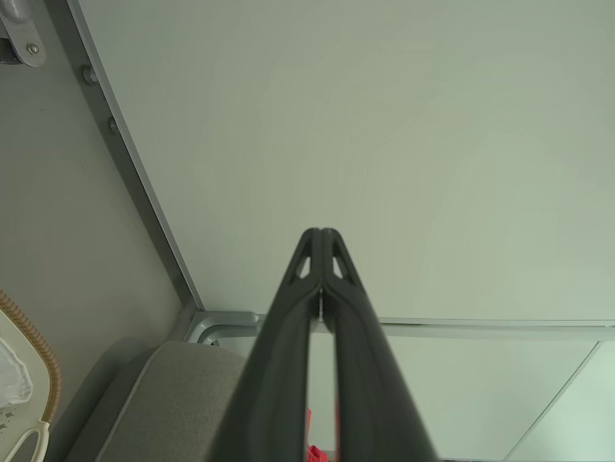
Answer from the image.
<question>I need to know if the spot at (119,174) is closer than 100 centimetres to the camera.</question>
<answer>yes</answer>
